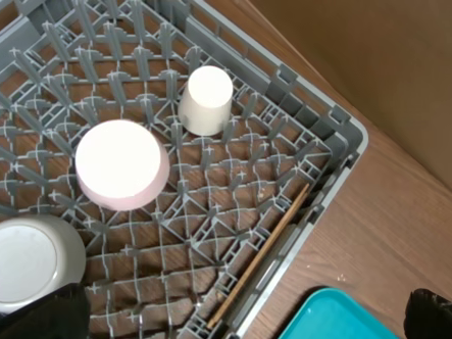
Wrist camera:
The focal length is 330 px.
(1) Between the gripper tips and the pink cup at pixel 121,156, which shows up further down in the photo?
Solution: the gripper tips
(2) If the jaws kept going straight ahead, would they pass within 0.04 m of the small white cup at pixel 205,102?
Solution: no
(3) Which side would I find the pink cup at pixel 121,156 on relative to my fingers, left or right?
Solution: left
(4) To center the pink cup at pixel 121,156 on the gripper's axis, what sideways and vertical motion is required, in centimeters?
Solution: left: 15 cm, down: 7 cm
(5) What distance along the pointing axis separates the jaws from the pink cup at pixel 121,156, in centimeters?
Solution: 30 cm
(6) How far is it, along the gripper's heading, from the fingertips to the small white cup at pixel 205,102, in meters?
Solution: 0.35 m
